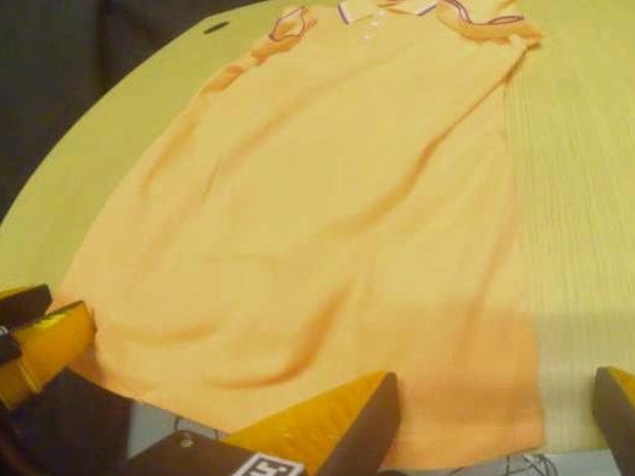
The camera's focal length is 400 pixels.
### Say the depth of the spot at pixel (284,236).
About 22.2 cm from the camera.

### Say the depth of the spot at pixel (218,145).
About 30.0 cm from the camera.

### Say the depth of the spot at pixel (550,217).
About 17.0 cm from the camera.

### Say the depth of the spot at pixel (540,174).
About 18.9 cm from the camera.

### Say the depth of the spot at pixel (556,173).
About 18.5 cm from the camera.

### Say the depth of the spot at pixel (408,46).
About 33.1 cm from the camera.

